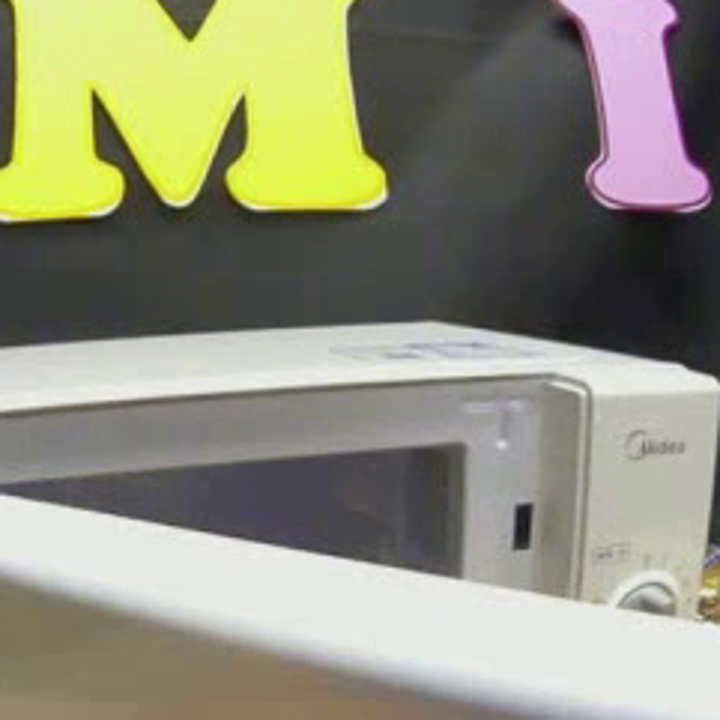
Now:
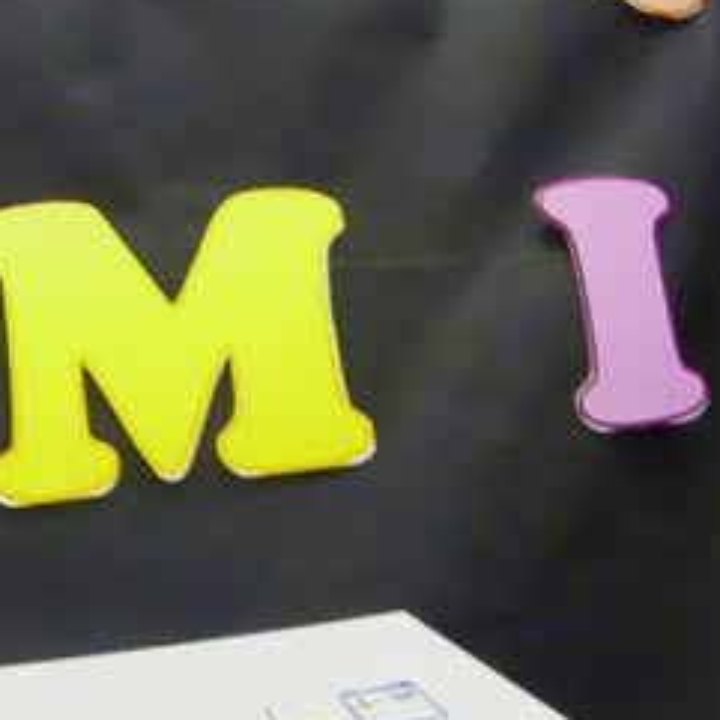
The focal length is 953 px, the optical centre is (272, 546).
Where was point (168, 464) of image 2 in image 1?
[175, 190]
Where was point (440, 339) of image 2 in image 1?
[454, 105]
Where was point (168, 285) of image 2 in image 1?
[186, 24]
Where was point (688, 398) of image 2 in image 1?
[693, 191]
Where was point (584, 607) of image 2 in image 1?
hidden
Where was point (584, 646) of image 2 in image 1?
hidden
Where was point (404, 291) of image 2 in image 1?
[421, 57]
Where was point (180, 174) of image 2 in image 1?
out of view
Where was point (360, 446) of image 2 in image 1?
[370, 193]
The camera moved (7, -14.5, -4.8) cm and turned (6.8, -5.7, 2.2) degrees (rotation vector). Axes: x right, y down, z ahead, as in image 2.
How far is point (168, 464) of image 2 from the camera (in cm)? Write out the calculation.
Match in image 1: (175, 190)
Lens distortion: too large to triangulate
Depth by eye ≈ 81.0 cm
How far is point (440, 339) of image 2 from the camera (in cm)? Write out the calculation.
Match in image 1: (454, 105)
Lens distortion: too large to triangulate
Depth by eye ≈ 86.1 cm
